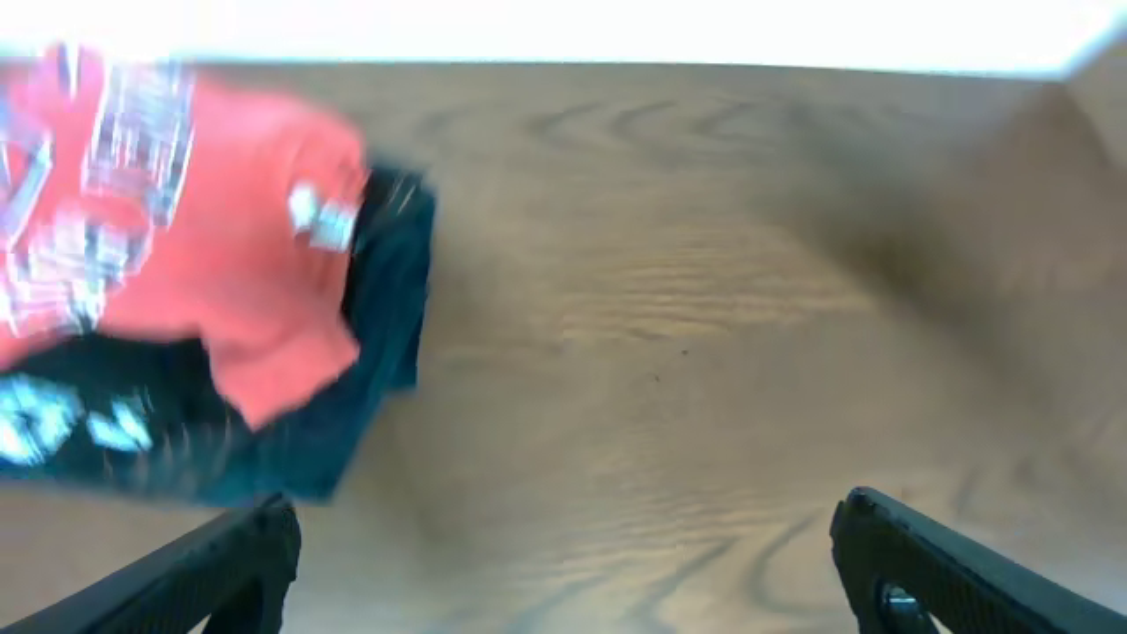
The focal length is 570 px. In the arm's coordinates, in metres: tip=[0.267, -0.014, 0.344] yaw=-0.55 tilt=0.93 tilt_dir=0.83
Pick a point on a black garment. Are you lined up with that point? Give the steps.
Black garment: at (118, 421)
Going straight down, the gripper lands at: (438, 575)
Offset right in the picture ~ -0.203 m
Offset up in the picture ~ 0.080 m
Picture right, in the arm's axes = (cos(yaw), sin(yaw)) = (cos(-0.55), sin(-0.55)) = (0.853, -0.523)
Picture up, in the arm's axes = (-sin(yaw), cos(yaw)) = (0.523, 0.853)
Move = offset right * picture right + offset up * picture up = -0.203 * (0.853, -0.523) + 0.080 * (0.523, 0.853) = (-0.131, 0.174) m
Goal = tip + move = (0.267, -0.014) + (-0.131, 0.174) = (0.136, 0.160) m
Distance to move = sqrt((-0.131)**2 + 0.174**2) = 0.218 m
Lined up (within 0.02 m)? 0.218 >= 0.02, so no
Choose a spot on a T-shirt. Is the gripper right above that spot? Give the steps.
T-shirt: at (182, 178)
Going straight down, the gripper lands at: (438, 575)
Offset right in the picture ~ -0.182 m
Offset up in the picture ~ 0.210 m
Picture right, in the arm's axes = (cos(yaw), sin(yaw)) = (cos(-0.55), sin(-0.55)) = (0.853, -0.523)
Picture up, in the arm's axes = (-sin(yaw), cos(yaw)) = (0.523, 0.853)
Move = offset right * picture right + offset up * picture up = -0.182 * (0.853, -0.523) + 0.210 * (0.523, 0.853) = (-0.045, 0.274) m
Goal = tip + move = (0.267, -0.014) + (-0.045, 0.274) = (0.222, 0.260) m
Distance to move = sqrt((-0.045)**2 + 0.274**2) = 0.278 m
Lined up (within 0.02 m)? 0.278 >= 0.02, so no
